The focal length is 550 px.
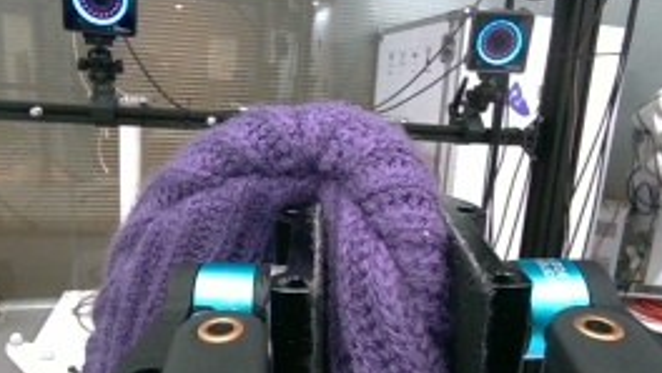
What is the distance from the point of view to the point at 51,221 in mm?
2393

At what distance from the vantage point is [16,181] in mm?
2319

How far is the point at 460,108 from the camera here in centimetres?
137.7

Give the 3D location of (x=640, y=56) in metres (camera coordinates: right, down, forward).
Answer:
(1.745, -0.731, 3.144)

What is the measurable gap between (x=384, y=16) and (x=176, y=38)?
941 millimetres

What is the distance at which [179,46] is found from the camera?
2335 millimetres

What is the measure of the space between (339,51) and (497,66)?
139.6cm

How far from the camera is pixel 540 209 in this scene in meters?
1.416

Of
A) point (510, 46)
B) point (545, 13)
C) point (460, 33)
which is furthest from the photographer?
point (460, 33)

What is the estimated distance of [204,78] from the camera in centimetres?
238.8

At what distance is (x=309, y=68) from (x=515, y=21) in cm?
142.7

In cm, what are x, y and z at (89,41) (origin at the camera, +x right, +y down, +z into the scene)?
(-43.4, -26.0, 98.4)

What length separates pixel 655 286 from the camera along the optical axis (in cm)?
272.9

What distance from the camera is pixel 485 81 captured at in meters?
1.285

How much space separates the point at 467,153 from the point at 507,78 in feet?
2.398

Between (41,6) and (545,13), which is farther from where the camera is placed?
(41,6)

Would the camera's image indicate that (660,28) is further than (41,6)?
Yes
